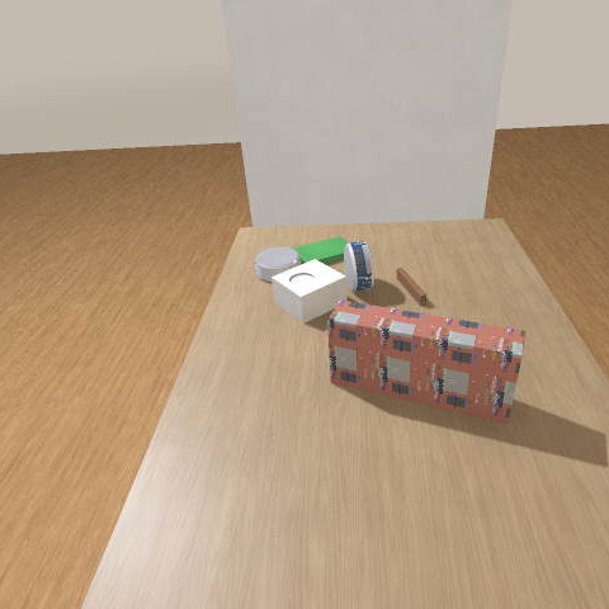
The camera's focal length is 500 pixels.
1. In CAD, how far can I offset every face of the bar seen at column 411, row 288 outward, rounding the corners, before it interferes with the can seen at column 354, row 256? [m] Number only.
0.055
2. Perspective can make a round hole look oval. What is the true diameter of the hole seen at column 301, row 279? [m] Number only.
0.042
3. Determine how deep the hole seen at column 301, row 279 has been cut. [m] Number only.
0.004
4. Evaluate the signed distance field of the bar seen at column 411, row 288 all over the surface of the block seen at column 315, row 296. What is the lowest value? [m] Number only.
0.109
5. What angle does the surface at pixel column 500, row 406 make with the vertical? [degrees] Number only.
0
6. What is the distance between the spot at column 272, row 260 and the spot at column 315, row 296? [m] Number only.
0.161
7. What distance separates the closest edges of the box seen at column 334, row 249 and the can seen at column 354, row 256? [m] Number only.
0.066
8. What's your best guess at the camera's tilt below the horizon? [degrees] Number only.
33
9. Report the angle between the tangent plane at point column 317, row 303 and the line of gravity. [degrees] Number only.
0
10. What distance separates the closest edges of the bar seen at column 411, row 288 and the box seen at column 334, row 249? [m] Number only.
0.114
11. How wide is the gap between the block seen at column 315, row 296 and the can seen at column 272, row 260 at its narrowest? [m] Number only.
0.041
